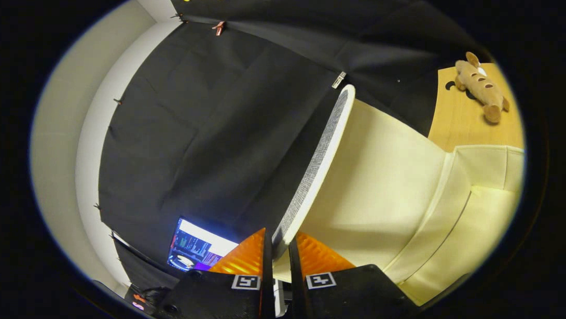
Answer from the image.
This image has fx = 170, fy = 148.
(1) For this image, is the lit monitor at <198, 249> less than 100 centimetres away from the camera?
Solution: yes
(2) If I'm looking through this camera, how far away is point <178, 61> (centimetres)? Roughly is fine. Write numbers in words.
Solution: seventy-one centimetres
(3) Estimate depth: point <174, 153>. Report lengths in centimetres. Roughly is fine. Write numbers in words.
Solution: seventy-two centimetres
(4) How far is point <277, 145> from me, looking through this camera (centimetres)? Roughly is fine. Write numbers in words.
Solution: seventy-three centimetres
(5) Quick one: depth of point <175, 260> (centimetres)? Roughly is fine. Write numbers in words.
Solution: sixty-seven centimetres
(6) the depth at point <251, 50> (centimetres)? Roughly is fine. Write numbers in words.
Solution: seventy-two centimetres
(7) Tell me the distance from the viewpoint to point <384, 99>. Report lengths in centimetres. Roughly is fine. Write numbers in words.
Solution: sixty-seven centimetres
